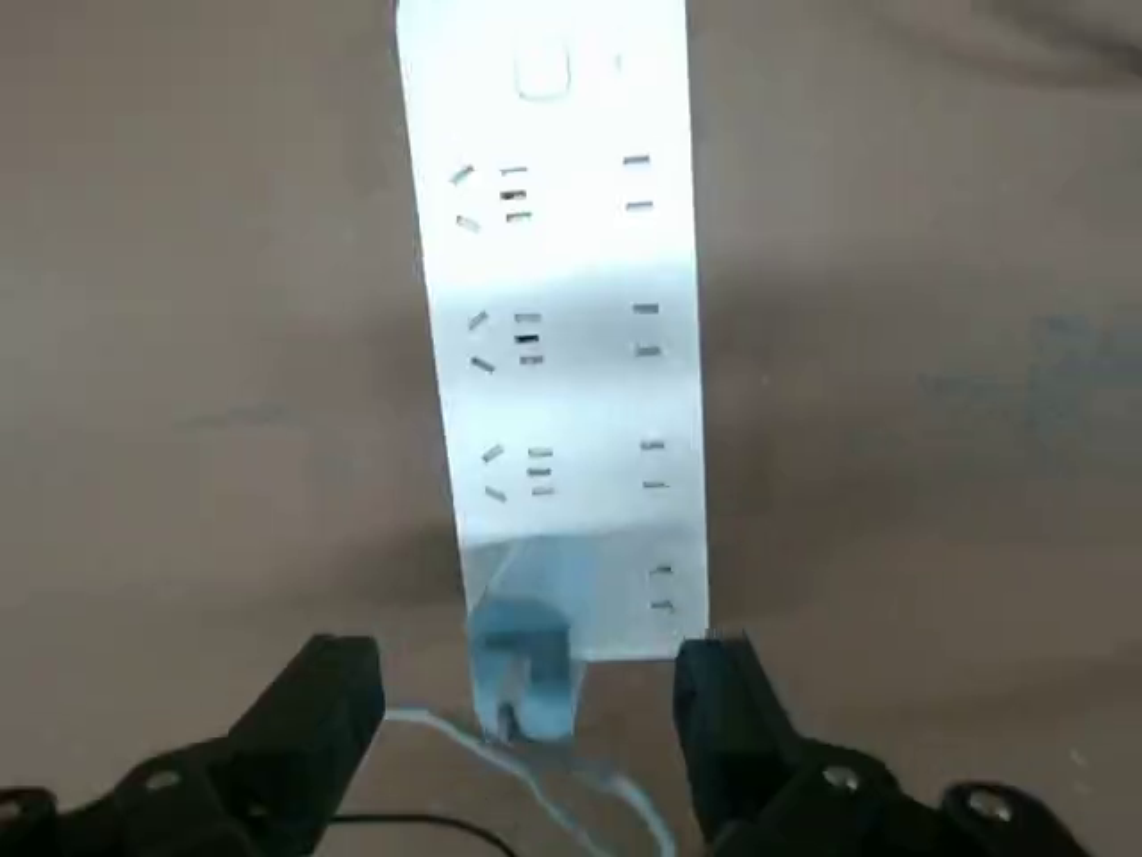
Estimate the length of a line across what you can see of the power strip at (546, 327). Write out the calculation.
Actual span: about 8.0 cm
Edges: (432, 333), (698, 321)
Apparent span = sqrt((698 - 432)^2 + (333 - 321)^2) = 266 px
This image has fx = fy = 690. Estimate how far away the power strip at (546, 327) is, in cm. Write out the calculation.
Depth = focal length * actual span / apparent span = 690 * 8.0 / 266 = 20.8 cm
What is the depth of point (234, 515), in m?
0.249
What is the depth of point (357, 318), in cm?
23.0
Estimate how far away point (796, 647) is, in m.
0.253
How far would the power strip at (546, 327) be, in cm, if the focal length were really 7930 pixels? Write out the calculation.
Depth = focal length * actual span / apparent span = 7930 * 8.0 / 266 = 238.5 cm
